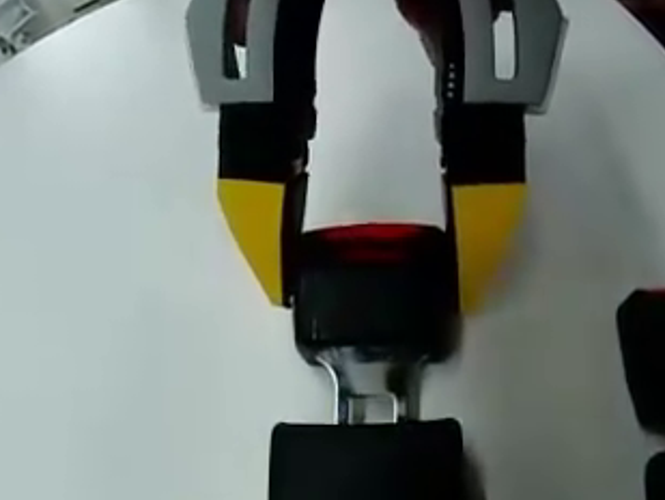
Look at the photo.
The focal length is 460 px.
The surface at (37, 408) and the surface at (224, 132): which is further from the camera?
The surface at (37, 408)

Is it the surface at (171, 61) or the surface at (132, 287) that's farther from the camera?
The surface at (171, 61)

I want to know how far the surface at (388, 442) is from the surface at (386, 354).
3.2 centimeters

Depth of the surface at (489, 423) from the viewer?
12.7 centimeters

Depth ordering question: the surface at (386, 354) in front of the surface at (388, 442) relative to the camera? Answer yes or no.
No

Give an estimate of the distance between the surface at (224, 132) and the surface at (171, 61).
24.3 centimeters

